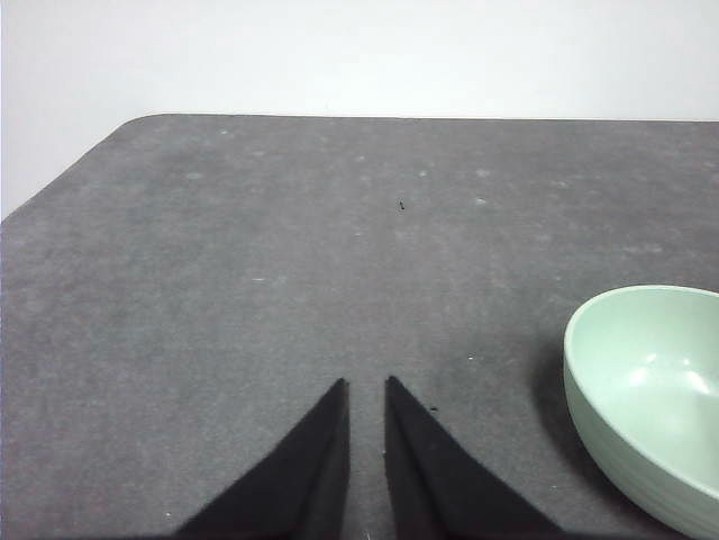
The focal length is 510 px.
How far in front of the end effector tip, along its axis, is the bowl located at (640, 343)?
14.1cm
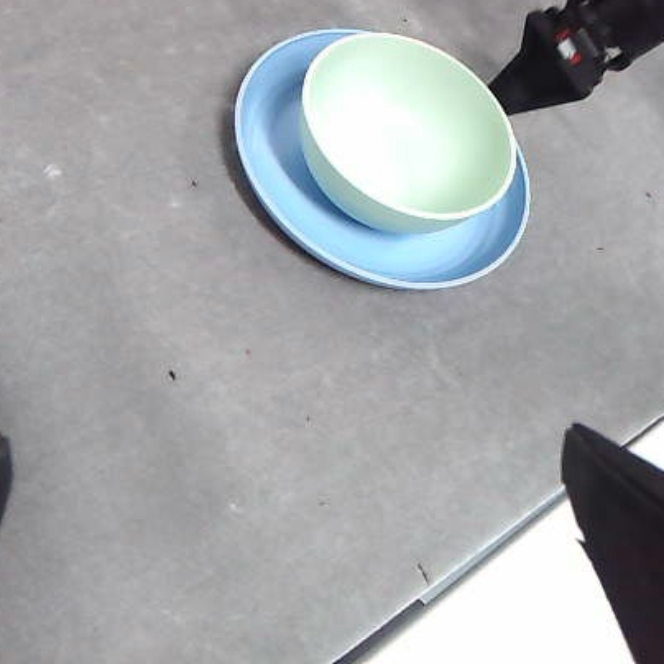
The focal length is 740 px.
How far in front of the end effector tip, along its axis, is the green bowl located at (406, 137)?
41.2cm
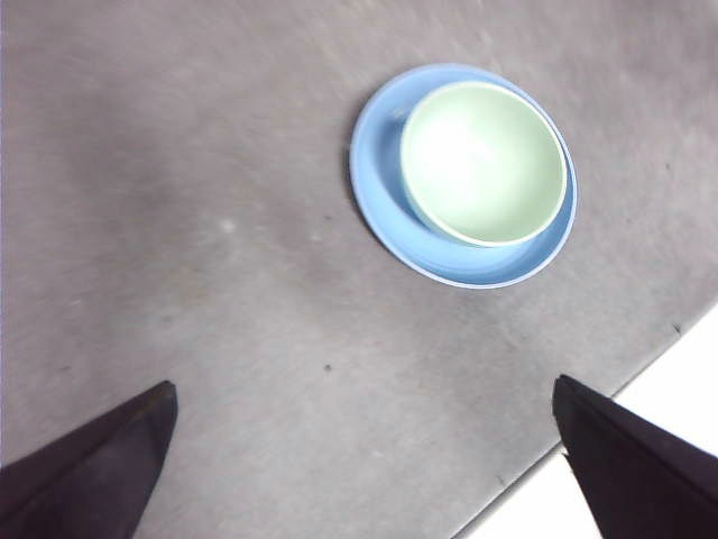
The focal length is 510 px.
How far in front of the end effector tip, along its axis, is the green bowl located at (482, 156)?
37.4cm
